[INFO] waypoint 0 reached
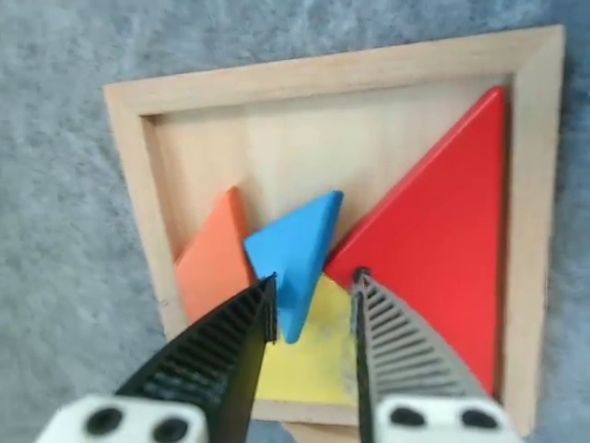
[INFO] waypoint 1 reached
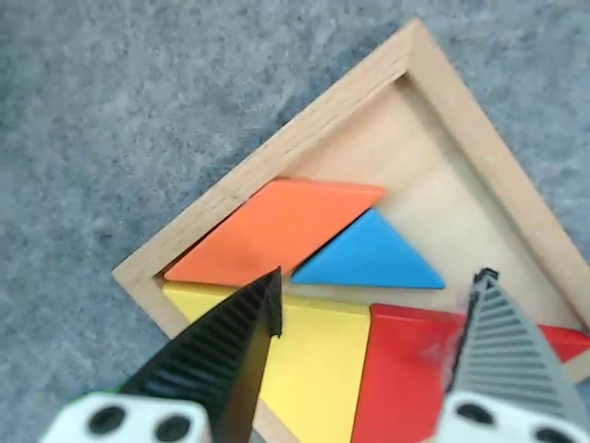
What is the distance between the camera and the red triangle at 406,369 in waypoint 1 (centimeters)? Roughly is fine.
It's 13 centimetres away.

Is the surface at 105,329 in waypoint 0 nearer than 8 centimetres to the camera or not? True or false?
False.

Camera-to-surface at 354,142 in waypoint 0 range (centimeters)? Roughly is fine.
Depth: 12 centimetres.

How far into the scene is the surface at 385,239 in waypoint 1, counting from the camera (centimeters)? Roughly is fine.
Estimated at 13 centimetres.

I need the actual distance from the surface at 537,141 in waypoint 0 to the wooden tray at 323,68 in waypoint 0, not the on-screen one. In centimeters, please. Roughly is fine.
Around 6 centimetres, point to point.

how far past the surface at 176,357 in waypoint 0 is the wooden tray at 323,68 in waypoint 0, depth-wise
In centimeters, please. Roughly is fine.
The gap is 2 centimetres.

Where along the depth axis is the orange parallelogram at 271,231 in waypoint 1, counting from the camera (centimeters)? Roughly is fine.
About 13 centimetres from the camera.

